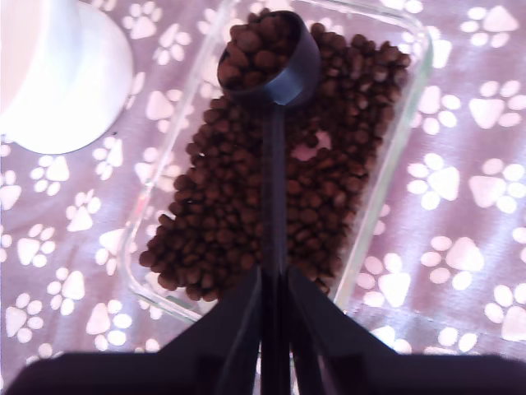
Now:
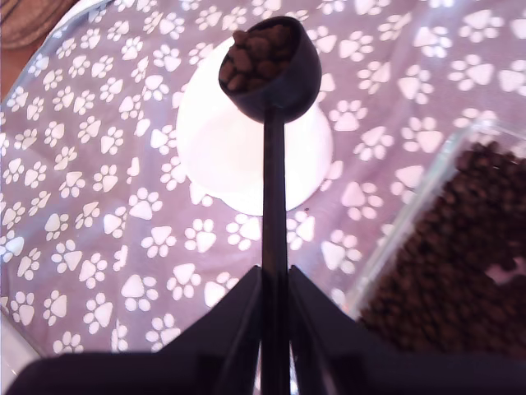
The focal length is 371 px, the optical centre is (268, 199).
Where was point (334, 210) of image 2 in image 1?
[140, 126]
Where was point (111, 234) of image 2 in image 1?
out of view
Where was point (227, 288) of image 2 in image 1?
[41, 240]
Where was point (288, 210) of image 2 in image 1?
[95, 139]
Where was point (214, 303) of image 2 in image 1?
[30, 260]
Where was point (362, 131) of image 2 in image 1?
[159, 34]
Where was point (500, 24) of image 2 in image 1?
out of view
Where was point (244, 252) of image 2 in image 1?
[54, 196]
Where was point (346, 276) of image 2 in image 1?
[165, 193]
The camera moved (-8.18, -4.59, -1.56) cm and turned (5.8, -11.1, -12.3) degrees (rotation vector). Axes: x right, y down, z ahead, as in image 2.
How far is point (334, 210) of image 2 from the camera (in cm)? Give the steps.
Match in image 1: (140, 126)
Lens distortion: small
With the camera's turn undone = (140, 126) rotated by (-5.8, 11.1, 12.3) degrees = (231, 150)
Parallax in x = 231 - 334 = -103 px
Pixels from centre = 231 - 268 = -37 px
Depth = (focal length * move right - pixels from centre * move ahead) / parallax = (371 * (-8.18) - (-37) * (-1.56)) / (-103) = (-3034.78 - 57.72) / (-103) = -3092.5 / (-103) = 30.0 cm
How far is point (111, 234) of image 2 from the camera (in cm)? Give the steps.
Match in image 1: out of view, so can't triangulate
Estimated depth ~ 37.2 cm
